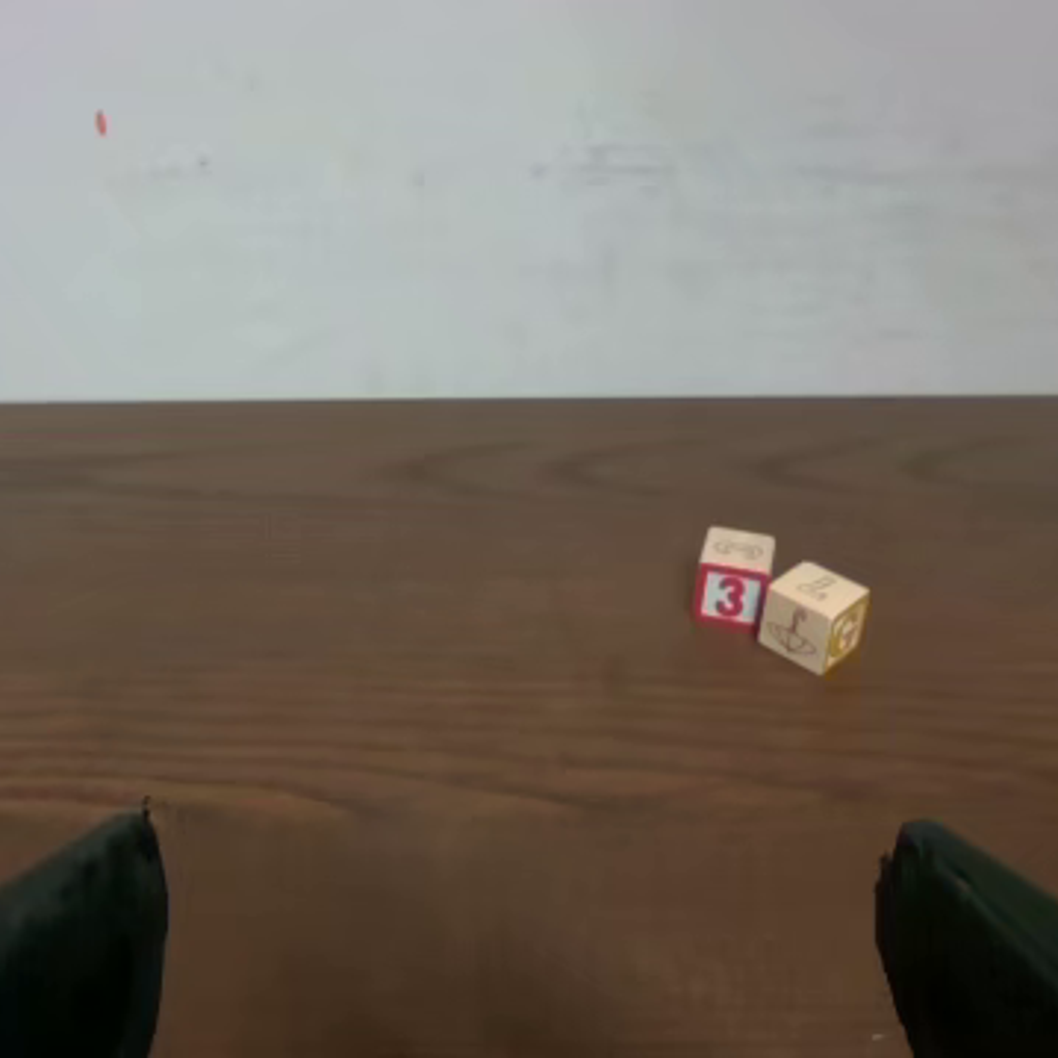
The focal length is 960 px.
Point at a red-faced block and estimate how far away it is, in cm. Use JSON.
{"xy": [738, 552], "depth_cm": 40.4}
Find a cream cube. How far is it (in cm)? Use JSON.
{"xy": [817, 602], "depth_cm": 37.4}
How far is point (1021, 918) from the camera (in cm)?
7.2
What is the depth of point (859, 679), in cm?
38.4
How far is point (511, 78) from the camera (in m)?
0.525
